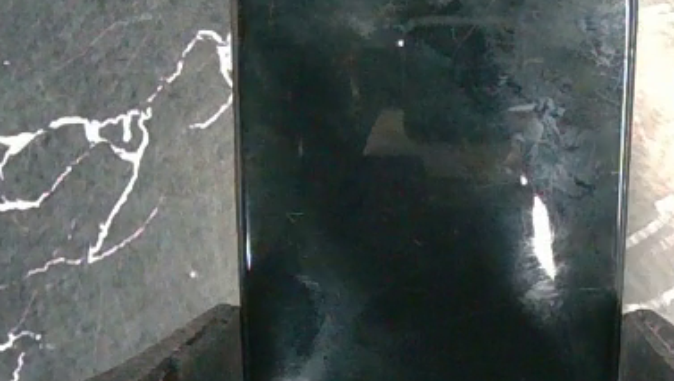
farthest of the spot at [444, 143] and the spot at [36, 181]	The spot at [36, 181]
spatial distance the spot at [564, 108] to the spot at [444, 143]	2.2 centimetres
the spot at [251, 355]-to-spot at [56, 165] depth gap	5.3 centimetres
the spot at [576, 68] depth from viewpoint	13.4 centimetres
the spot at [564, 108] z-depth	13.4 centimetres
